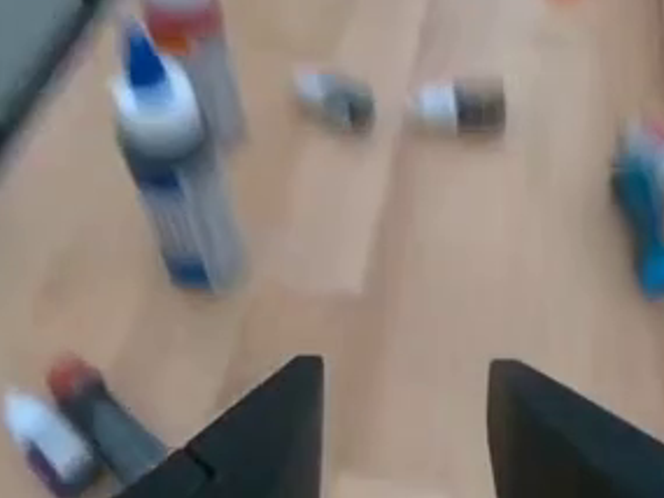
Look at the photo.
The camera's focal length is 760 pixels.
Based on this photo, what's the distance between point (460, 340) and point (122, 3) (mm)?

Best guess: 321 mm.

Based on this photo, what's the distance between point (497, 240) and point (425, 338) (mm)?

Best guess: 60 mm.

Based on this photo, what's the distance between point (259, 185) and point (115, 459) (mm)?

Best guess: 152 mm.

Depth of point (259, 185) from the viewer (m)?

Point (259, 185) sits about 0.365 m away.

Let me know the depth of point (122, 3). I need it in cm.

About 48.0 cm from the camera.

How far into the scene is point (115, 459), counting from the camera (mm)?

The depth is 261 mm.

